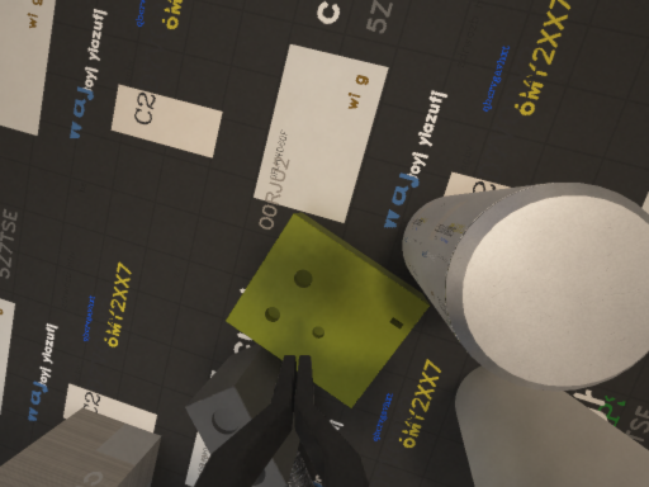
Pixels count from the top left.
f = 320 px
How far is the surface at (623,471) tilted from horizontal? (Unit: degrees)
85
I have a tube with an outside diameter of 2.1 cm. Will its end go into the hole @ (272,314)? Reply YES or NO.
NO
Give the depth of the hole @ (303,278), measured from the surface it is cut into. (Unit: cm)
0.7
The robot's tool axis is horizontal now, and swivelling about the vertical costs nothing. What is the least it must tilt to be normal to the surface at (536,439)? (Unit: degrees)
6
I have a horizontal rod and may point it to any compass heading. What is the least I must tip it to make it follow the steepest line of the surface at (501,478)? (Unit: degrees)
84
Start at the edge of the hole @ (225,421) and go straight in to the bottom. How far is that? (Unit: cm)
0.3
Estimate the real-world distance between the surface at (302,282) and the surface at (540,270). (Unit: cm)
14.0
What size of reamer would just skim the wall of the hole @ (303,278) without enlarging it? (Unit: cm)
1.2
